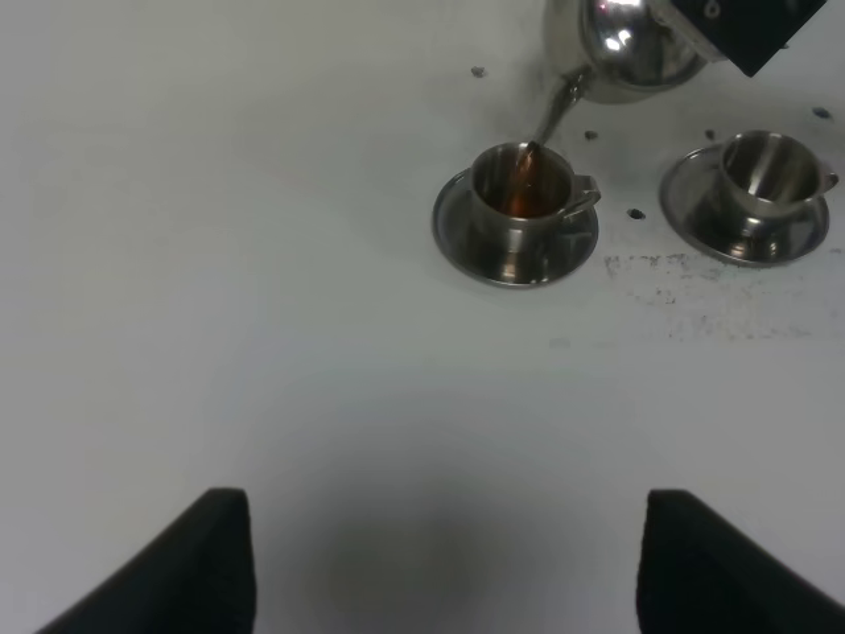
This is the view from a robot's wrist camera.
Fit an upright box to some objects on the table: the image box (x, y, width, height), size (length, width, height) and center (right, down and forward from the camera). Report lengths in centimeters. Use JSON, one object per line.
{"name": "metal saucer", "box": [660, 145, 169, 123], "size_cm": [9.0, 6.3, 1.5], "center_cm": [17.6, -5.7, 45.0]}

